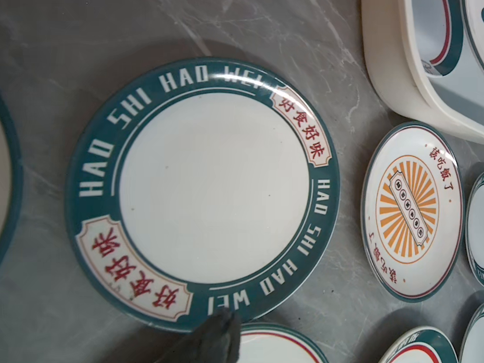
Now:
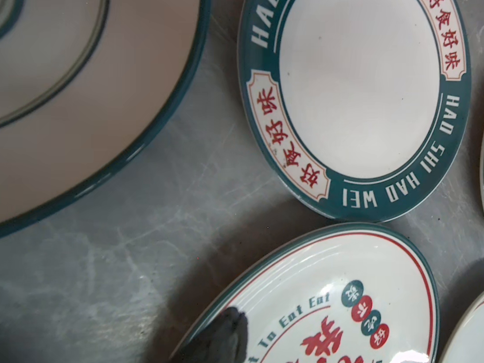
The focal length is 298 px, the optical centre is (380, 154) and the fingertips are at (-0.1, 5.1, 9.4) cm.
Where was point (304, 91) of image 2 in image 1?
[151, 219]
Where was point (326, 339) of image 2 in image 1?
out of view
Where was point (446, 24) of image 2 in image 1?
[305, 121]
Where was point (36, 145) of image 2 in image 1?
out of view
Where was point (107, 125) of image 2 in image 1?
out of view
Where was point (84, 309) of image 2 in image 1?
out of view
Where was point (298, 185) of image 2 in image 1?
[150, 312]
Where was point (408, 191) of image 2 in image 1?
[285, 279]
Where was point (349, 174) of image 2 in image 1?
[215, 281]
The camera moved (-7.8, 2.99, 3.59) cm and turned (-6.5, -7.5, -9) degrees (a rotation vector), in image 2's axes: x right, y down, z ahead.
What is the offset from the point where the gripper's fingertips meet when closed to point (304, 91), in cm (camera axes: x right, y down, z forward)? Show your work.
Same point in image 1: (151, 219)
Lens distortion: small
Without the rotation = (151, 219) rotated by (6.5, 7.5, 9) degrees = (206, 150)
Parallax in x = 206 - 304 = -98 px
Pixels from centre = 206 - 380 = -174 px
Depth = (focal length * move right - pixels from centre * move ahead) / parallax = (298 * (-7.8) - (-174) * 3.59) / (-98) = (-2324.4 - (-624.66)) / (-98) = -1699.74 / (-98) = 17.3 cm
Right of the camera ≈ -4.5 cm
Down from the camera ≈ -3.4 cm
From the fingertips = (right, down, depth) - fingertips = (-4.5, -3.4, 17.3) - (-0.1, 5.1, 9.4) = (-4.4, -8.5, 7.9) cm
Is that point where the fingertips would close? no
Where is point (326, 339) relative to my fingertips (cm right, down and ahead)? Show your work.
Same point in image 1: out of view, so can't triangulate
Estimated depth ≈ 20.4 cm
Right of the camera ≈ -3.7 cm
Down from the camera ≈ 11.9 cm
From the fingertips = (right, down, depth) - fingertips = (-3.7, 11.9, 20.4) - (-0.1, 5.1, 9.4) = (-3.6, 6.8, 11.0) cm
Is that point where the fingertips would close? no
